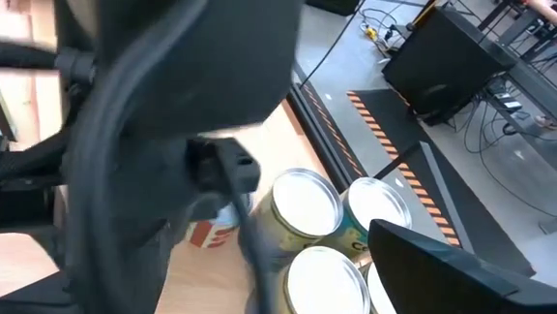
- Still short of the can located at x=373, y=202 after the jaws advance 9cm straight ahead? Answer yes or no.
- yes
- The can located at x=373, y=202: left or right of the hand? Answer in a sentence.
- Compared with the jaws, the can located at x=373, y=202 is off to the right.
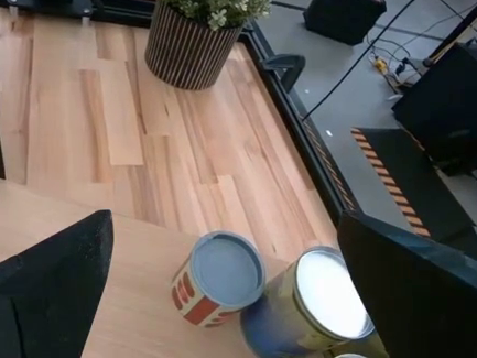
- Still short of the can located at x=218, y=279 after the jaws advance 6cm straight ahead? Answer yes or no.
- yes
